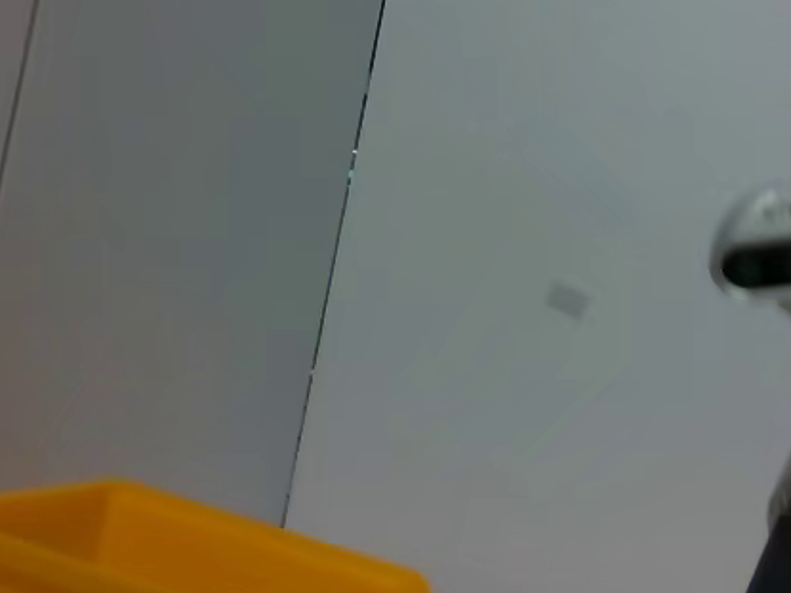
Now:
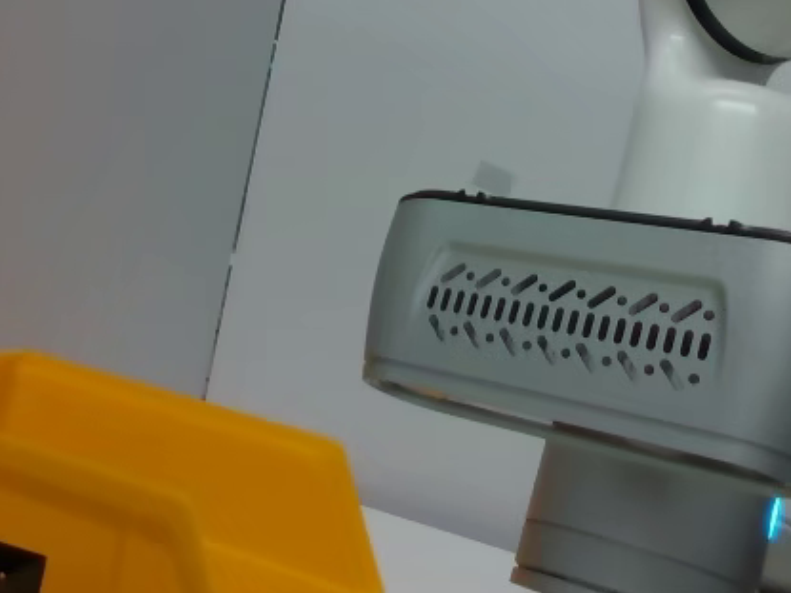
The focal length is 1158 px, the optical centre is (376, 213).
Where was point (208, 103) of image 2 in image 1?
[287, 230]
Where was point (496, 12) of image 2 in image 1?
[564, 136]
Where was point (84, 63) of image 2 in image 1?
[172, 199]
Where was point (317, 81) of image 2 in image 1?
[391, 205]
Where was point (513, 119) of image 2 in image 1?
[584, 239]
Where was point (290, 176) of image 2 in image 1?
[366, 298]
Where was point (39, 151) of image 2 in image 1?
[129, 284]
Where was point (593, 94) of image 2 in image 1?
[663, 214]
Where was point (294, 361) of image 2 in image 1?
[372, 482]
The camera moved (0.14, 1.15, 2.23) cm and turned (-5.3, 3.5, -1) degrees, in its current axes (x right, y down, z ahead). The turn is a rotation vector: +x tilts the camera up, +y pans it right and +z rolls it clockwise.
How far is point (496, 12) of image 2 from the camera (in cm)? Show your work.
Same point in image 1: (564, 136)
Lens distortion: small
Corrected for the turn = (564, 136) rotated by (5.3, -3.5, 1) degrees = (496, 31)
Disparity in y = 31 - 12 = 19 px
Pixels from centre = 31 - 213 = -182 px
Depth = (focal length * move down - pixels from centre * move ahead) / disparity = (1158 * 1.15 - (-182) * 2.23) / 19 = (1331.7 - (-405.86)) / 19 = 1737.56 / 19 = 91.5 cm
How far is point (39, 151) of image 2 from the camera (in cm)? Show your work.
Same point in image 1: (129, 284)
Lens distortion: small
Corrected for the turn = (129, 284) rotated by (5.3, -3.5, 1) degrees = (54, 172)
Disparity in y = 172 - 151 = 21 px
Pixels from centre = 172 - 213 = -41 px
Depth = (focal length * move down - pixels from centre * move ahead) / disparity = (1158 * 1.15 - (-41) * 2.23) / 21 = (1331.7 - (-91.43)) / 21 = 1423.13 / 21 = 67.8 cm
